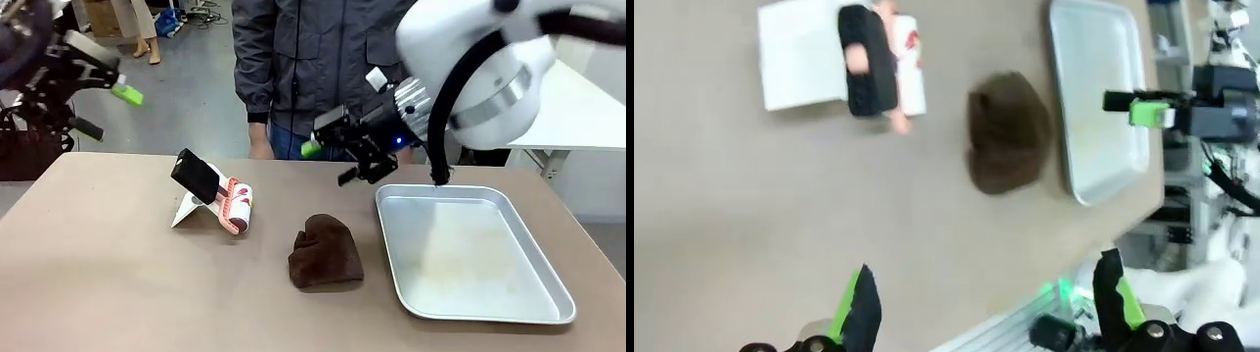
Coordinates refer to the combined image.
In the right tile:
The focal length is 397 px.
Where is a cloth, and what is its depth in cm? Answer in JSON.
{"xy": [1008, 132], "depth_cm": 51.1}
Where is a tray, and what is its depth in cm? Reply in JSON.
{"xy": [1084, 40], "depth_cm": 68.4}
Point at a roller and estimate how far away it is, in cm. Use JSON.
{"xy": [869, 61], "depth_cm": 26.1}
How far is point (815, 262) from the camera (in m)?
0.387
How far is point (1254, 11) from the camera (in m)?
2.562
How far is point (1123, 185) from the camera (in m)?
0.729
